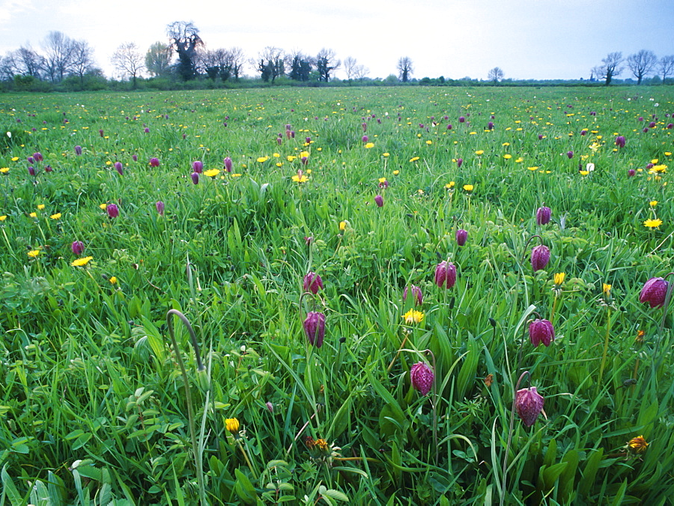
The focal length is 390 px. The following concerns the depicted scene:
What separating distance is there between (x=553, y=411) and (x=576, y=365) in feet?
0.64

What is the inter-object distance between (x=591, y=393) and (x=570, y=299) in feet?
1.79

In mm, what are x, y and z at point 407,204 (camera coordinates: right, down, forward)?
(569, -392, 3178)

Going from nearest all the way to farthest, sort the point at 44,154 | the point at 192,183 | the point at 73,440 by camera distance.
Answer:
the point at 73,440 → the point at 192,183 → the point at 44,154

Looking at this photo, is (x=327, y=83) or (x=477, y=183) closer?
(x=477, y=183)

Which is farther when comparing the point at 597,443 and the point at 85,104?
the point at 85,104

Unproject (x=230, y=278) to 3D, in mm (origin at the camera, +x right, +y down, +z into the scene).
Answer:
(-610, 146, 2222)

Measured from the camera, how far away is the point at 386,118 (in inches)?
331

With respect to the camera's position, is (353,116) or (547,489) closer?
(547,489)

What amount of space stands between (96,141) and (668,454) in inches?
290

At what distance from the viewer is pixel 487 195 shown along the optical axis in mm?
3463

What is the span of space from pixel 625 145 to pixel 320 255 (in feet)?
17.5

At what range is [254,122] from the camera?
8.50 metres

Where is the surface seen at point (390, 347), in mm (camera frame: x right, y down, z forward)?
(206, 364, 1518)

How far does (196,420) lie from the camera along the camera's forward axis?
1.26m

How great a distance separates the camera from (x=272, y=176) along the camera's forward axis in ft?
11.3

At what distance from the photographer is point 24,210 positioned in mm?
3268

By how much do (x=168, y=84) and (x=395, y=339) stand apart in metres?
45.2

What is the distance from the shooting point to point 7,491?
39.7 inches

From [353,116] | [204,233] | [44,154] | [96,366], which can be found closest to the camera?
[96,366]

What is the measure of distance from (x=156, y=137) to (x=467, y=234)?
18.0 feet

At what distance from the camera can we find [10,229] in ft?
9.25

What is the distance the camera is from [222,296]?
2.08 m
